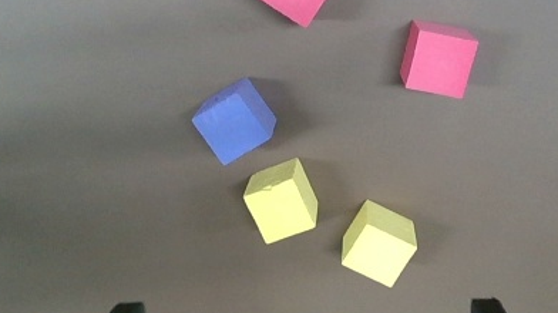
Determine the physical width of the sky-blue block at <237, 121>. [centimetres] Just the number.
7.3
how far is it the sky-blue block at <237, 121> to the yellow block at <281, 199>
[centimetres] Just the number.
9.8
